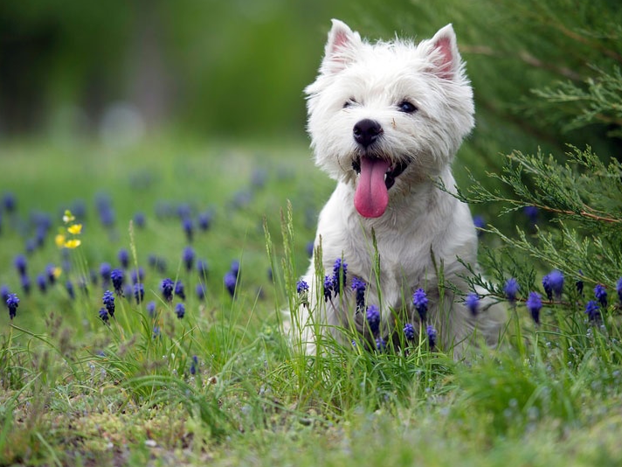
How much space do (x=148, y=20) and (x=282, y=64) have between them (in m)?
3.73

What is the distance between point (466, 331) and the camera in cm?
385

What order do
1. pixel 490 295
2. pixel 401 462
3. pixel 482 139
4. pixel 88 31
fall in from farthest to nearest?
1. pixel 88 31
2. pixel 482 139
3. pixel 490 295
4. pixel 401 462

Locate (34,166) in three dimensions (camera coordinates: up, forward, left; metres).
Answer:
(1.01, 11.63, 4.18)

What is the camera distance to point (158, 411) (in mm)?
3312

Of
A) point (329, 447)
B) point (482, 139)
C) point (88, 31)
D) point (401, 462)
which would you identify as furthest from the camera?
point (88, 31)

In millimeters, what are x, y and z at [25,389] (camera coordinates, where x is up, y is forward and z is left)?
(-705, 3500, 1289)

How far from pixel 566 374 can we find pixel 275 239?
12.8 ft

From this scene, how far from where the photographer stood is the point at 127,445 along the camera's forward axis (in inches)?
121

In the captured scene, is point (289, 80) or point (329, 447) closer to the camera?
point (329, 447)

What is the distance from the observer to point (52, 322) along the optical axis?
3.62 metres

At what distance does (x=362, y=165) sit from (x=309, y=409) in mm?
1193

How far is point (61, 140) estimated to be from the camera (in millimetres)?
17167

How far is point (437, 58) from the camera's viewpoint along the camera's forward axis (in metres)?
3.90

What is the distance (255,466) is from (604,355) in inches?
60.4

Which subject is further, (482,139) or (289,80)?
(289,80)

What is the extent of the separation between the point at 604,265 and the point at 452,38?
1409 mm

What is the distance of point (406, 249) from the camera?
148 inches

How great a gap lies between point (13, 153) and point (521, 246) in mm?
12612

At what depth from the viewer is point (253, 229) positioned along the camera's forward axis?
6.15 meters

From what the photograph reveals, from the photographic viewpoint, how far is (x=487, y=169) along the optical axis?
501cm

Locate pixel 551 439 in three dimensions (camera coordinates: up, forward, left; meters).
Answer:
(-0.67, 2.45, -0.79)
